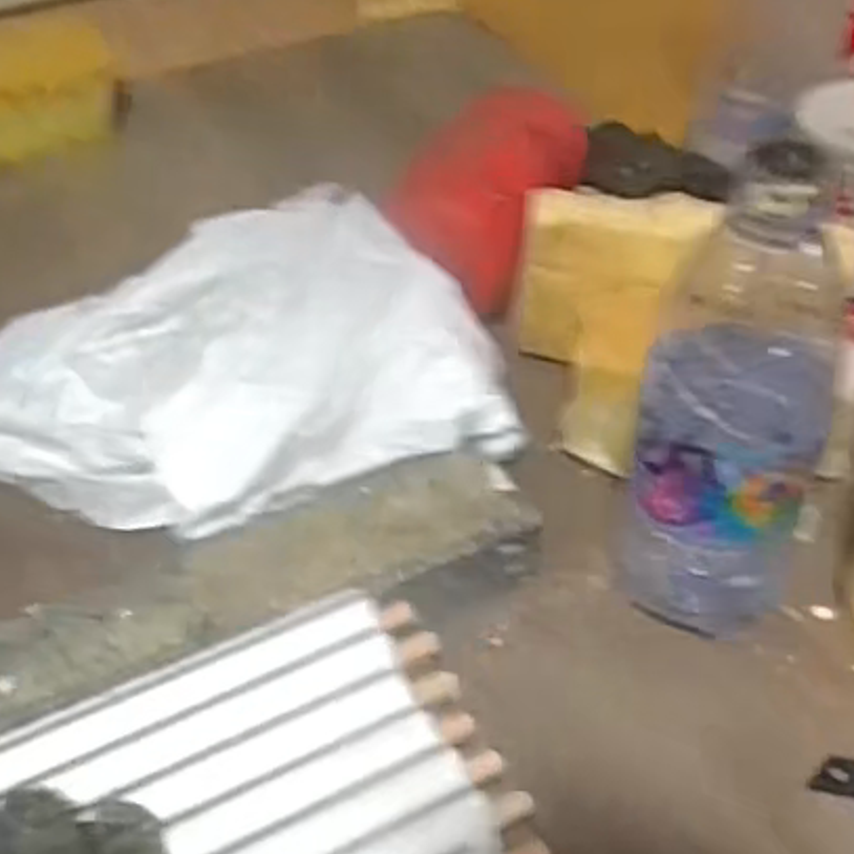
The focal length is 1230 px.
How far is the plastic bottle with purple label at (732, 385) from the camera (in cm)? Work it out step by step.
Opposite edges: (770, 139), (709, 635)
Actual size ≈ 17.7 cm
Size in the image = √((770 - 709)² + (635 - 139)²) = 500 px
Distance from the camera = focal length · actual size / size in the image = 1230 · 17.7 / 500 = 43.5 cm
